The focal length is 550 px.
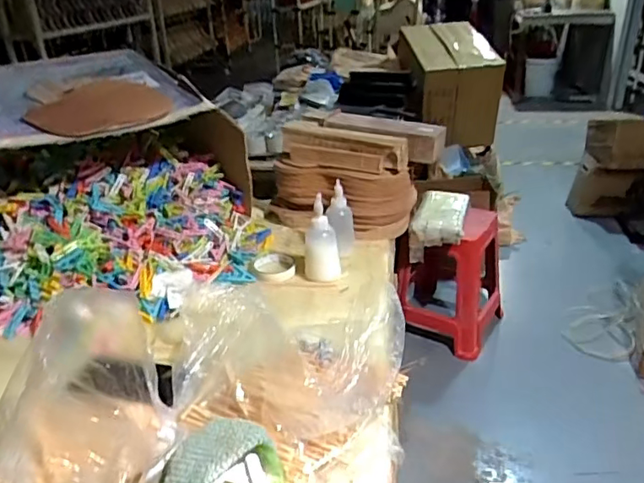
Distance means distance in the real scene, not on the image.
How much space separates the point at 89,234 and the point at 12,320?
20.8 centimetres

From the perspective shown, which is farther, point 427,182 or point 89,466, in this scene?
point 427,182

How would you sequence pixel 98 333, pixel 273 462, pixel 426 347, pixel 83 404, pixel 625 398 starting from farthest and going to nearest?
1. pixel 426 347
2. pixel 625 398
3. pixel 98 333
4. pixel 83 404
5. pixel 273 462

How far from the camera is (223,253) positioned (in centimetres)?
110.2

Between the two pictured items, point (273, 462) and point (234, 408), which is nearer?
point (273, 462)

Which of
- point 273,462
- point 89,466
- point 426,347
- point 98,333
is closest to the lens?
point 89,466

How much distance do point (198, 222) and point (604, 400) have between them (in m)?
1.469

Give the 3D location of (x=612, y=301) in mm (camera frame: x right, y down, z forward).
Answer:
(1186, 246, 2235)

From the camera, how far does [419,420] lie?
1.744 m

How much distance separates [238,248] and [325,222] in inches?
8.88

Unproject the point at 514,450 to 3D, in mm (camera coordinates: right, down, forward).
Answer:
(581, 631, 1652)

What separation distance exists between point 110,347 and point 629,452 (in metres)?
1.514

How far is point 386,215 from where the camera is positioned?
1158 mm

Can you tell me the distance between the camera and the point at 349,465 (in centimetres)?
63.3

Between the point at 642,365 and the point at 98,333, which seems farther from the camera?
the point at 642,365

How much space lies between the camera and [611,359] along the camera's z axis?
1.974m

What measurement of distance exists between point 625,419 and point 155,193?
1571 mm

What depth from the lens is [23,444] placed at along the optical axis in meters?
0.613

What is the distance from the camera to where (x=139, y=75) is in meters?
1.273

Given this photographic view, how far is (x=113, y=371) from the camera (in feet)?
2.067

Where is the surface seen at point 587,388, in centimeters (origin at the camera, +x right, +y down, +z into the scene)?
(90.0, 49.8, 185.2)

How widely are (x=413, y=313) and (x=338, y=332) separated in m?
1.337

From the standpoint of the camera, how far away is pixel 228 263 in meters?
1.068
